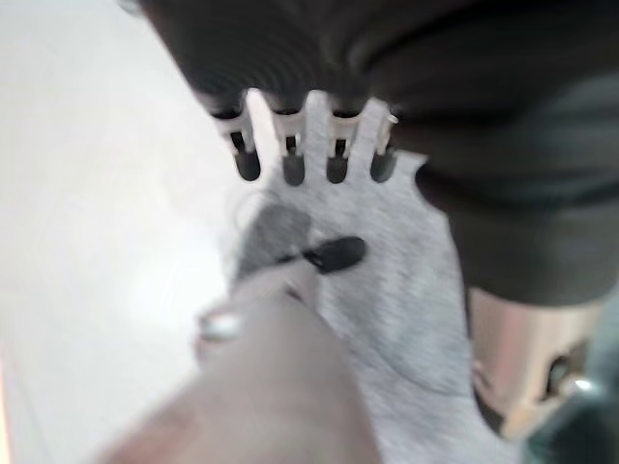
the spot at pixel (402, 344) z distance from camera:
0.613 meters.
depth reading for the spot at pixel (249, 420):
0.126 meters.
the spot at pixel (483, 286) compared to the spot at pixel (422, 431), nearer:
The spot at pixel (483, 286).
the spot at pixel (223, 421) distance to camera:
0.124 meters.
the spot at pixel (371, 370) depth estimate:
0.619 meters.
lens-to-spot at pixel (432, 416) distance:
0.619 meters.
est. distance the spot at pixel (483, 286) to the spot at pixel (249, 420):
0.109 meters.
